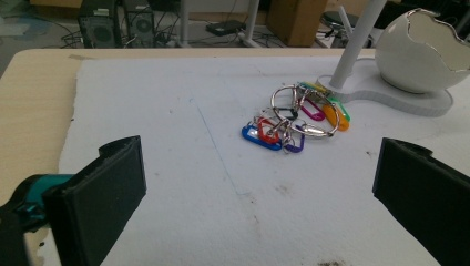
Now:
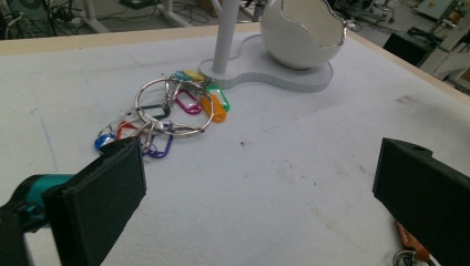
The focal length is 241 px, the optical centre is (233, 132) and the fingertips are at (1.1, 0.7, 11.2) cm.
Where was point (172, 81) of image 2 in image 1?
[299, 89]
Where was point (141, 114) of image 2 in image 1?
[277, 113]
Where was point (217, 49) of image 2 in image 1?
[340, 64]
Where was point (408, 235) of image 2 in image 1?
out of view
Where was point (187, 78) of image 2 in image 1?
[312, 88]
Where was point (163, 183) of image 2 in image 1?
[302, 174]
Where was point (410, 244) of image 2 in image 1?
out of view
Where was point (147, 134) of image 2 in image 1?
[284, 131]
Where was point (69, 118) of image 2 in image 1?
[217, 108]
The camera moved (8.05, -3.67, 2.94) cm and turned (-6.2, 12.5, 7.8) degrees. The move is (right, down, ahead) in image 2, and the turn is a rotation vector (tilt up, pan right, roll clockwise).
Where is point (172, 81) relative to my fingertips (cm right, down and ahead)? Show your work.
In image 1: (299, 89)
Lens distortion: small
Without the rotation = (299, 89) rotated by (6.2, -12.5, -7.8) degrees = (238, 58)
Parallax in x = 238 - 172 = 66 px
Pixels from centre = 238 - 233 = 5 px
Depth = (focal length × move right - pixels from centre × move ahead) / parallax = (241 × 8.05 - 5 × 2.94) / 66 = (1940.05 - 14.7) / 66 = 1925.35 / 66 = 29.2 cm
Right of the camera = (x - centre x) × depth / focal length = (172 - 233) × 29.2 / 241 = -7.4 cm
Down from the camera = (y - centre y) × depth / focal length = (81 - 132) × 29.2 / 241 = -6.2 cm
From the fingertips = (right, down, depth) - fingertips = (-7.4, -6.2, 29.2) - (1.1, 0.7, 11.2) = (-8.5, -6.9, 18.0) cm
Between the fingers? no
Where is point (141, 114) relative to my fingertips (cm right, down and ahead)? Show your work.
In image 1: (277, 113)
Lens distortion: small
Without the rotation = (277, 113) rotated by (6.2, -12.5, -7.8) degrees = (220, 85)
Parallax in x = 220 - 141 = 79 px
Pixels from centre = 220 - 233 = -13 px
Depth = (focal length × move right - pixels from centre × move ahead) / parallax = (241 × 8.05 - (-13) × 2.94) / 79 = (1940.05 - (-38.22)) / 79 = 1978.27 / 79 = 25.0 cm
Right of the camera = (x - centre x) × depth / focal length = (141 - 233) × 25.0 / 241 = -9.5 cm
Down from the camera = (y - centre y) × depth / focal length = (114 - 132) × 25.0 / 241 = -1.9 cm
From the fingertips = (right, down, depth) - fingertips = (-9.5, -1.9, 25.0) - (1.1, 0.7, 11.2) = (-10.6, -2.6, 13.8) cm
Between the fingers? no
